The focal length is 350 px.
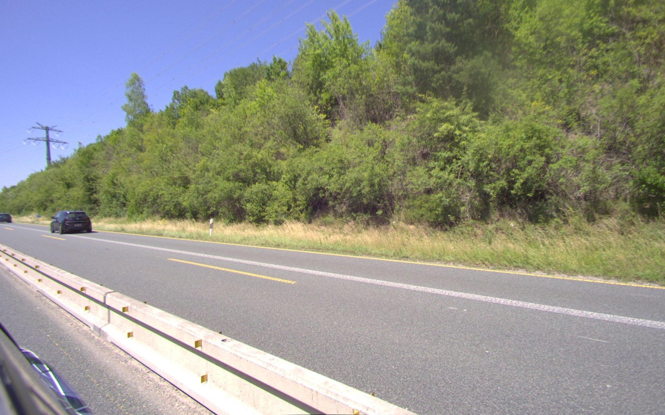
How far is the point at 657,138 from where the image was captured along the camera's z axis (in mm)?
9296

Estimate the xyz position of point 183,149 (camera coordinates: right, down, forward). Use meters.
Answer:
(-13.71, -5.22, 32.85)

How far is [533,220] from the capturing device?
1138cm

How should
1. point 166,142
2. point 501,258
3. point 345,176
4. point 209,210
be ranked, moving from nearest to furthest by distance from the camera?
1. point 501,258
2. point 345,176
3. point 209,210
4. point 166,142

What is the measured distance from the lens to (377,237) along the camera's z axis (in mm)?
11928

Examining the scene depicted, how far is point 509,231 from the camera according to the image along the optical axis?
1116 centimetres

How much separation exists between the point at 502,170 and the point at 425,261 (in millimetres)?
6158

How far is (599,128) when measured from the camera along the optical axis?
12281 millimetres

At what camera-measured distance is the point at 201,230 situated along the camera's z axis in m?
19.5

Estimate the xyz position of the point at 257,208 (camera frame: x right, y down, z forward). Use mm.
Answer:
(-3877, 100, 19113)

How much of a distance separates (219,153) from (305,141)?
7.31 m

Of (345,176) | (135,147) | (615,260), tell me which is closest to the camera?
(615,260)

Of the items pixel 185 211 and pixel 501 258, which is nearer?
pixel 501 258

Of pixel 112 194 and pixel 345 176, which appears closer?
pixel 345 176

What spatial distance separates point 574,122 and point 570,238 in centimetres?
585

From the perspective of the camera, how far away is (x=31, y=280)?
22.9ft

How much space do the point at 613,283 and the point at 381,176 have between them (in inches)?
352

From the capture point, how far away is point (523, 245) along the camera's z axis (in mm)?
10381

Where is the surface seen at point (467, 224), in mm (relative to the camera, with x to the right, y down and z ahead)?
(5032, 656, 12400)

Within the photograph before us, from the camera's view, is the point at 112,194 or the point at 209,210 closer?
the point at 209,210

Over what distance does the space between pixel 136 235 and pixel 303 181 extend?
12325 mm

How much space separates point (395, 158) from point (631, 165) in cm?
757

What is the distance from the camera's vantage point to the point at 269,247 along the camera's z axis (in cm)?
1363
